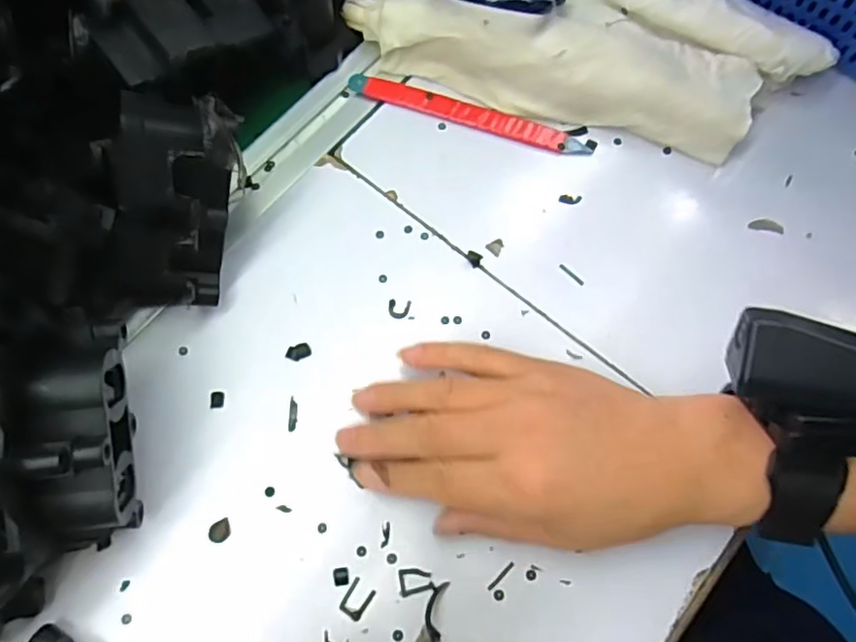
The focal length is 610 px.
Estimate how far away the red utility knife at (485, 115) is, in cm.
37.0
